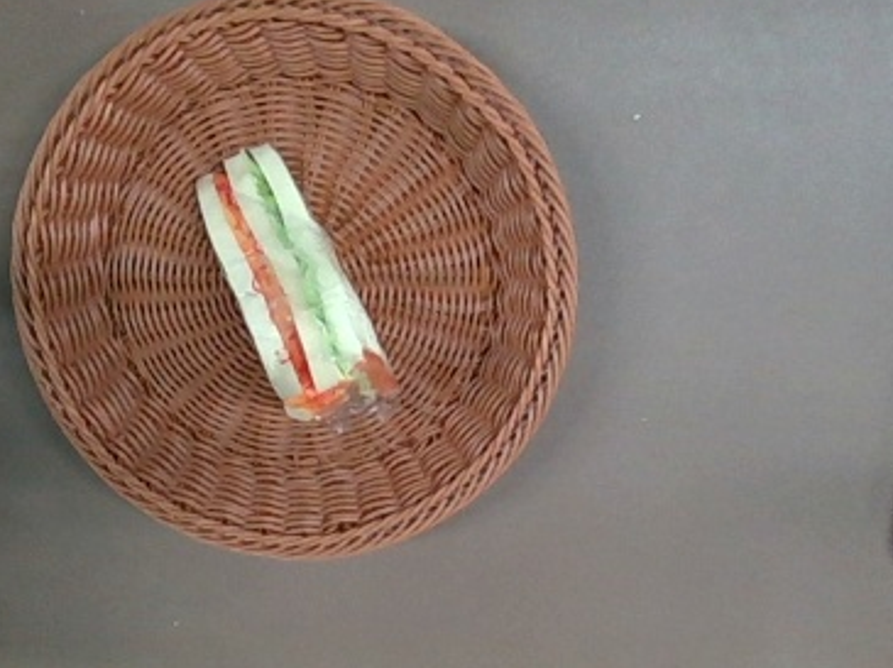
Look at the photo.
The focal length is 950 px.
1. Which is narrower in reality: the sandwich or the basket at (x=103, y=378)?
The sandwich.
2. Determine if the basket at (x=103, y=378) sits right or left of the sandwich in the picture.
Left.
